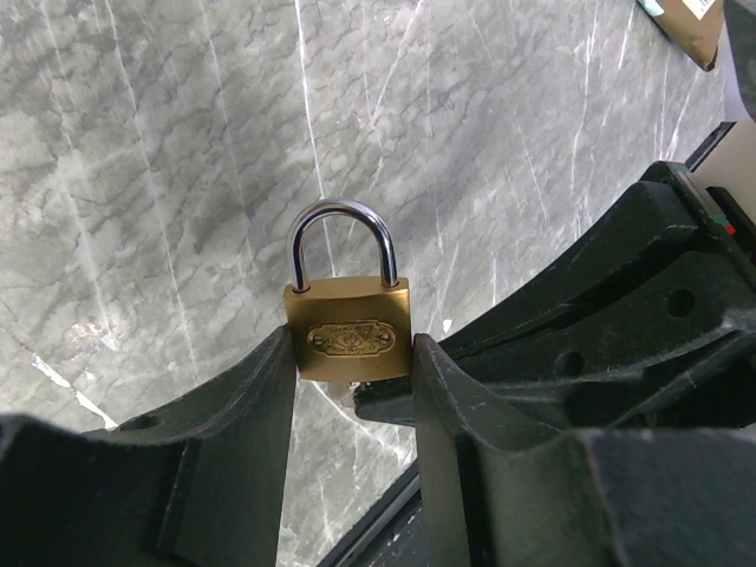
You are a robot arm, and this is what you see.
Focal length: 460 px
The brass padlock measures 4 cm across.
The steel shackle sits 12 cm from the camera.
